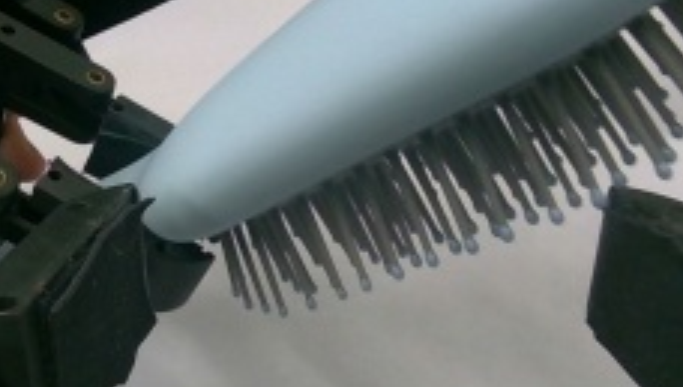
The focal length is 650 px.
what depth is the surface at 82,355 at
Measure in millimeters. 75
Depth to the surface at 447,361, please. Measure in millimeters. 185
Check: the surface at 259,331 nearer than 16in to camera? Yes
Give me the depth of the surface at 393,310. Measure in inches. 8.1
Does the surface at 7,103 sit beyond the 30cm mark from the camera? No
